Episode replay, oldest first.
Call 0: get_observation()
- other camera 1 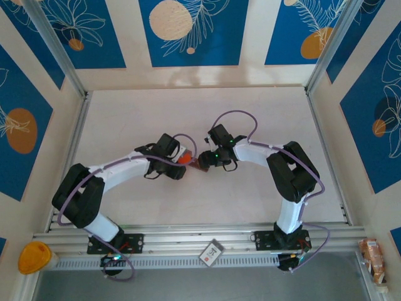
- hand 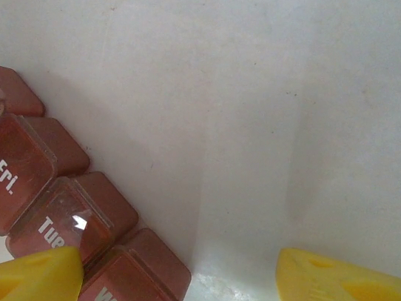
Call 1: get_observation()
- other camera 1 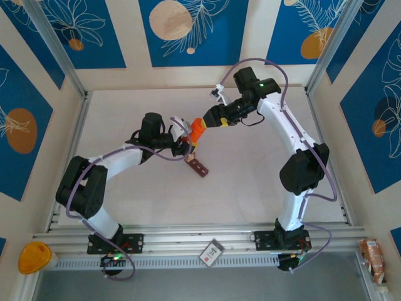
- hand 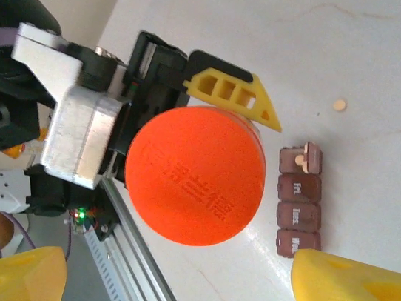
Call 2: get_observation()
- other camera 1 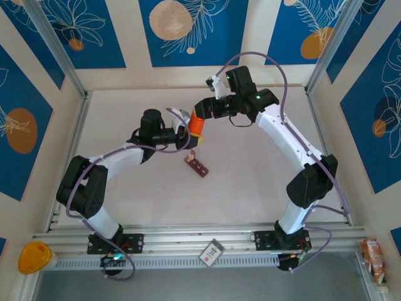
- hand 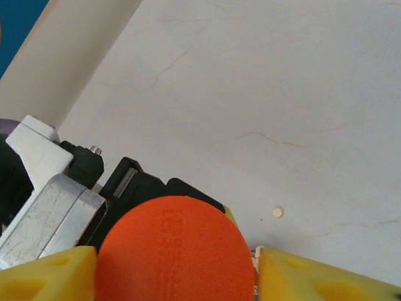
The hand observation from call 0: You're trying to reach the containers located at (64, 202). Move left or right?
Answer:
left
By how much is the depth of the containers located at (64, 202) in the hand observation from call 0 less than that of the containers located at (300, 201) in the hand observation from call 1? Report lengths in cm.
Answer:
19.8 cm
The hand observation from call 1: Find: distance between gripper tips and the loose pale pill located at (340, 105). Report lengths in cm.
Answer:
27.5 cm
